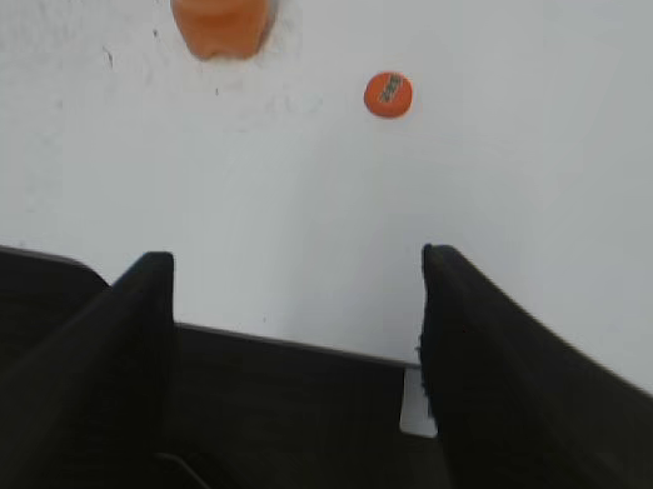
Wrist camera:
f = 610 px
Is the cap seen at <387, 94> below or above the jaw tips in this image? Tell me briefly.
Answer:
The cap seen at <387, 94> appears above the jaw tips in the image.
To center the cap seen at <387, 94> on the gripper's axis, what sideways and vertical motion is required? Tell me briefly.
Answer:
Move the gripper 2.2 in right and 1.5 in down.
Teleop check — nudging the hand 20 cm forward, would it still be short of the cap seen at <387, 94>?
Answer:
Yes.
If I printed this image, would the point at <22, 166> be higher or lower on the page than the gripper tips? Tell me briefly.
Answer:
The point at <22, 166> is higher in the image.
